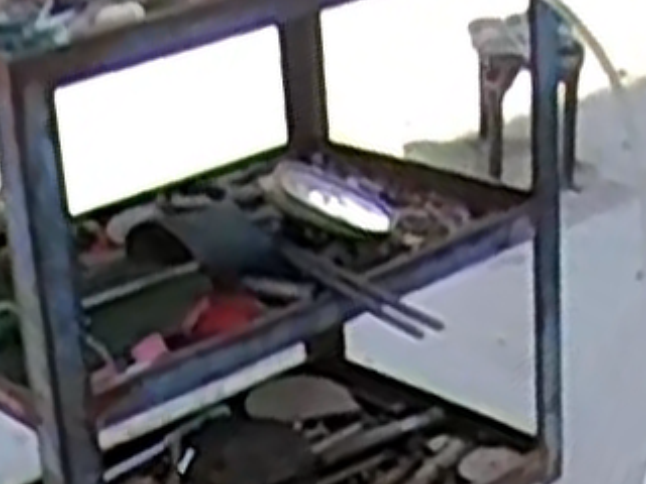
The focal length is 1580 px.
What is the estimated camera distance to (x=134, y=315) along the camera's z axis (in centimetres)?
147.8

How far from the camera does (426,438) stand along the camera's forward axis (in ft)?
5.909

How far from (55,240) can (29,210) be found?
3.2cm

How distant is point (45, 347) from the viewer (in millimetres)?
1257

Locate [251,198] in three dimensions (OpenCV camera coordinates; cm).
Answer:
(-7.6, -4.6, 166.6)

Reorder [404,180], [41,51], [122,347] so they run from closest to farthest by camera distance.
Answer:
[41,51], [122,347], [404,180]

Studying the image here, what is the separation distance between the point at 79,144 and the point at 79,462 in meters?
0.827

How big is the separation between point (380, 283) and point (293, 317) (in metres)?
0.103

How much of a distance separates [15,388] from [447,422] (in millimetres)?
614

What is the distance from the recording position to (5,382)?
4.602 feet

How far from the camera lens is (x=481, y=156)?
9.351 feet

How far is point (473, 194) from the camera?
1.683 m

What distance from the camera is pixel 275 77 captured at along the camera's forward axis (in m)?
1.845

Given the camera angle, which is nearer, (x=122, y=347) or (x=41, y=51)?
(x=41, y=51)

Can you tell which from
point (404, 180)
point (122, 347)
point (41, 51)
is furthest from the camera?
point (404, 180)

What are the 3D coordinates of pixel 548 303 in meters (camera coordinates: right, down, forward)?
(0.231, 0.064, 1.640)

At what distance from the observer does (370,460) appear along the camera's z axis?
5.789 ft

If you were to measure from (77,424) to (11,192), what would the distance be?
0.213 m

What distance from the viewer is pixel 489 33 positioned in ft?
9.071

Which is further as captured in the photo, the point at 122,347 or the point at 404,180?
the point at 404,180

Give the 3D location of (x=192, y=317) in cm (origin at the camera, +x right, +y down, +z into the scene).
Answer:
(-12.2, 7.1, 147.3)

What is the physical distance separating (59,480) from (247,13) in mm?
434

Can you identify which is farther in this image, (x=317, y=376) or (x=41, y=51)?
(x=317, y=376)
